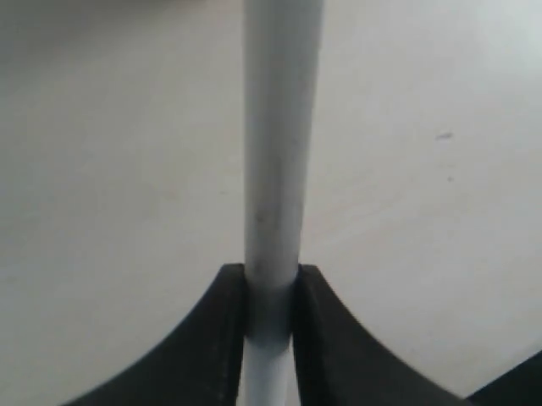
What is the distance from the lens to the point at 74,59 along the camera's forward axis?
0.743ft

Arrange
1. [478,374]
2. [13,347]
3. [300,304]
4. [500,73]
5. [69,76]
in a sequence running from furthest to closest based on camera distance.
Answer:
[478,374], [500,73], [13,347], [69,76], [300,304]

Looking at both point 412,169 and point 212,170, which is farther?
point 412,169

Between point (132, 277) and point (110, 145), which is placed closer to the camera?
point (110, 145)

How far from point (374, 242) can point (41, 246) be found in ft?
0.717

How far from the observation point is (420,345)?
334mm

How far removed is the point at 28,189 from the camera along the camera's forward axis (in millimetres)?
238

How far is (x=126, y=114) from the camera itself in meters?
0.241

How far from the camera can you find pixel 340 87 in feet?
0.883

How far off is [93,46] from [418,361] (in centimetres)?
32.4

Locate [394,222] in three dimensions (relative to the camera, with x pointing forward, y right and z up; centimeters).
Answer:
(30.4, 9.1, -2.8)

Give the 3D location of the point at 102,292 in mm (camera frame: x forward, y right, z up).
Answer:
(263, -105, -68)

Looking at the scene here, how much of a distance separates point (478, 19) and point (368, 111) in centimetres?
9.6

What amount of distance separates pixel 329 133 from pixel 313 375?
0.687 feet

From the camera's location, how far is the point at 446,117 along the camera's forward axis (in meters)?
0.294

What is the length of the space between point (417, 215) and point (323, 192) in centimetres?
7.8

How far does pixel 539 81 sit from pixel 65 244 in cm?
34.1

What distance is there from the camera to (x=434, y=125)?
29.4cm

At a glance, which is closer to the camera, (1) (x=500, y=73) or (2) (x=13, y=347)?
(2) (x=13, y=347)

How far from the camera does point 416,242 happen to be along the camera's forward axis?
31.3cm

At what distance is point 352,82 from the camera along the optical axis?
0.270m

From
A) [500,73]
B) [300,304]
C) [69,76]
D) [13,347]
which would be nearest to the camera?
[300,304]

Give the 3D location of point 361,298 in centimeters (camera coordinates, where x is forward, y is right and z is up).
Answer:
(31.2, 6.8, -8.5)
